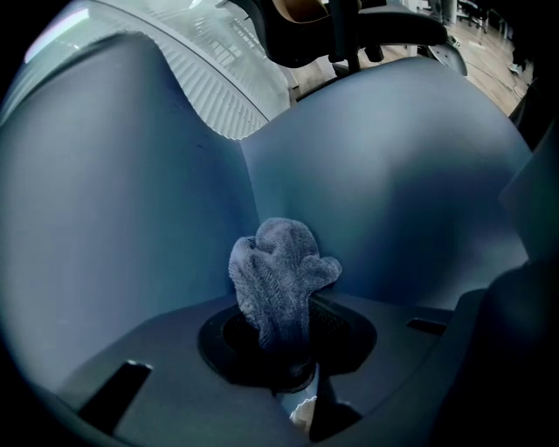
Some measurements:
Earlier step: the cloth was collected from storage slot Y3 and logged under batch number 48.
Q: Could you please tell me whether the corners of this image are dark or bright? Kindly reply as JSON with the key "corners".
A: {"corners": "dark"}
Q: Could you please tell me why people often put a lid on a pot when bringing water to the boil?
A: A lid keeps heat in, so the water boils sooner.
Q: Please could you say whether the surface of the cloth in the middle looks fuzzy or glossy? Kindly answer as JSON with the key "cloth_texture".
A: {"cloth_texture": "fuzzy"}
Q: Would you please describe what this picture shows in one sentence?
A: A wide-angle view shows a fuzzy grey-blue cloth bunched up between large smooth blue-grey panels, with part of an office chair and a wood-look floor in the background.
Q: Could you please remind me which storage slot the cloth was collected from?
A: The cloth was collected from storage slot Y3.
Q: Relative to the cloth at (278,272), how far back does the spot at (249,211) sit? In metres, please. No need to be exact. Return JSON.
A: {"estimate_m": 0.05}
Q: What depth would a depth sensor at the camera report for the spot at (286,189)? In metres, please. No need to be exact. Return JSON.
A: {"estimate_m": 0.13}
